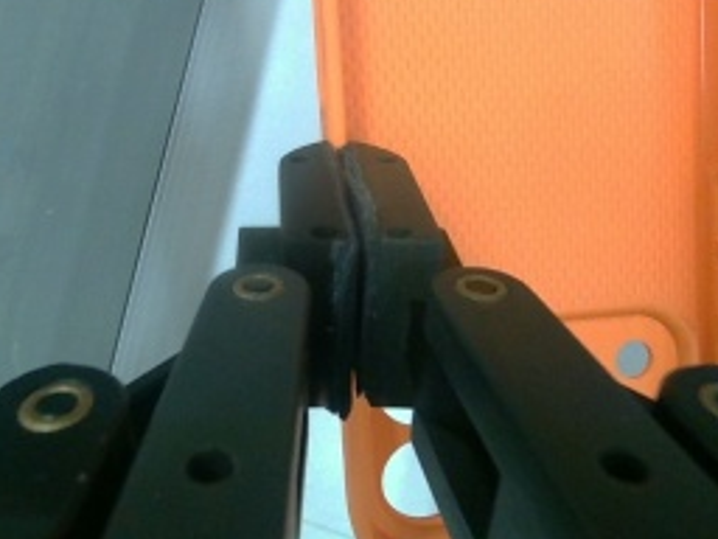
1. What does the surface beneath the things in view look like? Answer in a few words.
A pale, whitish flat surface
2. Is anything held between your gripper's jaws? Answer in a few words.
Nothing clearly; the jaws look closed
3. Estimate the camera's range to the surface at (x=21, y=60).
21.3 cm
4. Is the spot at (x=539, y=110) set back farther from the camera than the surface at (x=430, y=327)? Return a boolean.
True
5. Compare the surface at (x=295, y=321) with the surface at (x=694, y=155): which one is closer to the camera?
The surface at (x=295, y=321)
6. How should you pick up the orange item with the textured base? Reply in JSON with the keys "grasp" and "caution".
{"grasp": "open the jaws and close them over the raised edge", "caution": "grip gently and lift slowly so it stays level"}
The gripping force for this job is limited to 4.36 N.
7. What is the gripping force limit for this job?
The gripping force limit is 4.36 N.
